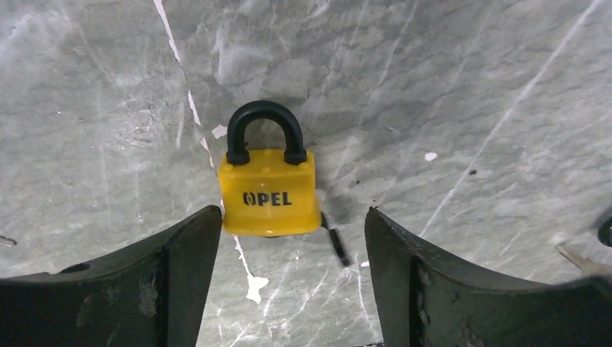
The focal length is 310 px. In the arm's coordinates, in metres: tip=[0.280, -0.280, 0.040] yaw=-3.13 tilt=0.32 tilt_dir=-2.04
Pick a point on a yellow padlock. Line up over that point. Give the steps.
Yellow padlock: pixel (268, 194)
Where the gripper would land: (292, 212)
Gap right in the image ≈ -0.010 m
Gap up in the image ≈ 0.011 m
Image right, in the arm's axes = (cos(yaw), sin(yaw)) = (cos(-3.13), sin(-3.13)) = (-1.000, -0.012)
Image up, in the arm's axes = (-sin(yaw), cos(yaw)) = (0.012, -1.000)
Move = gap right · image right + gap up · image up = -0.010 · (-1.000, -0.012) + 0.011 · (0.012, -1.000) = (0.010, -0.011) m
Goal = tip + move = (0.280, -0.280) + (0.010, -0.011) = (0.290, -0.291) m
Distance to move = √(0.010² + (-0.011)²) = 0.015 m
Lined up to begin with (within 0.02 m)? 0.015 < 0.02, so yes
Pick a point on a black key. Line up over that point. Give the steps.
Black key: pixel (335, 246)
Where the gripper would land: (292, 212)
Gap right in the image ≈ 0.031 m
Gap up in the image ≈ -0.060 m
Image right, in the arm's axes = (cos(yaw), sin(yaw)) = (cos(-3.13), sin(-3.13)) = (-1.000, -0.012)
Image up, in the arm's axes = (-sin(yaw), cos(yaw)) = (0.012, -1.000)
Move = gap right · image right + gap up · image up = 0.031 · (-1.000, -0.012) + (-0.060) · (0.012, -1.000) = (-0.032, 0.060) m
Goal = tip + move = (0.280, -0.280) + (-0.032, 0.060) = (0.248, -0.220) m
Distance to move = √((-0.032)² + 0.060²) = 0.068 m
Lined up to begin with (within 0.02 m)? 0.068 ≥ 0.02, so no
